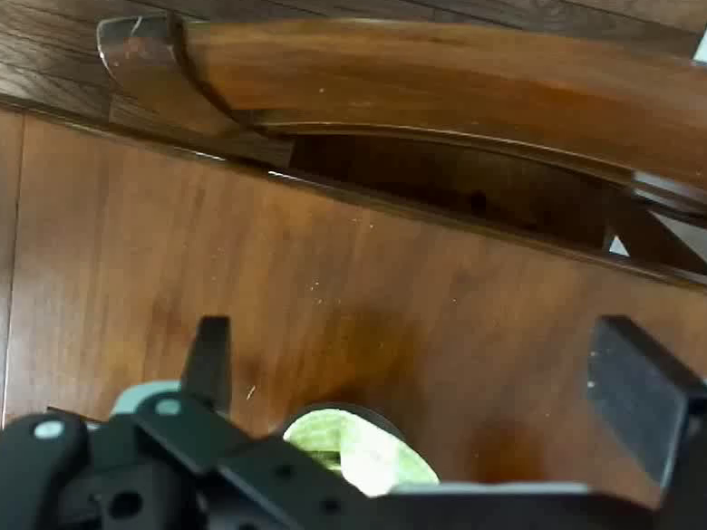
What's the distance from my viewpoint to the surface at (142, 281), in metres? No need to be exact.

0.53m.

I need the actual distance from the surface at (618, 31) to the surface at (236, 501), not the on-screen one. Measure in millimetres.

1342mm.

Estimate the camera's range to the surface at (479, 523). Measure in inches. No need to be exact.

4in.

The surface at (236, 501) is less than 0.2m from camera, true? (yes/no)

Yes.

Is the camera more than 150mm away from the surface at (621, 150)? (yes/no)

Yes.

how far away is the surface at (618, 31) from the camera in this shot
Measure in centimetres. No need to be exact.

125cm.

